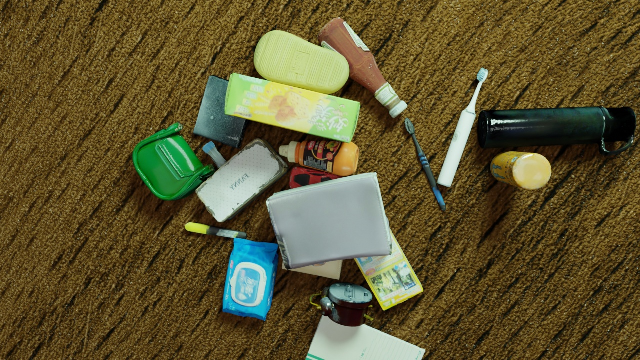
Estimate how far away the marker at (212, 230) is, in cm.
91.1
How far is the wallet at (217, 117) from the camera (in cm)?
88.4
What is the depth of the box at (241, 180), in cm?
87.5
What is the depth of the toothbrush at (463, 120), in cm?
83.5
